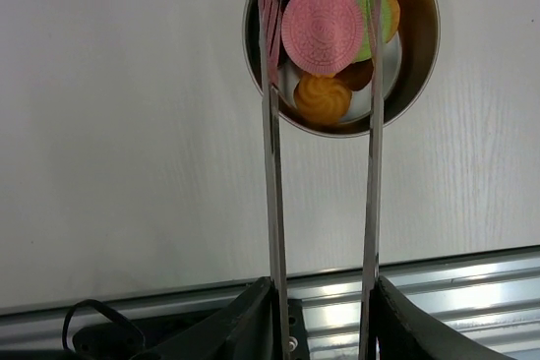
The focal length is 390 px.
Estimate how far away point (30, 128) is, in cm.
28.8
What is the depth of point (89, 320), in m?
0.329
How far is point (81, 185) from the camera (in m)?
0.301
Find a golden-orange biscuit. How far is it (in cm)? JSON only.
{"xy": [322, 98], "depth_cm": 27.0}
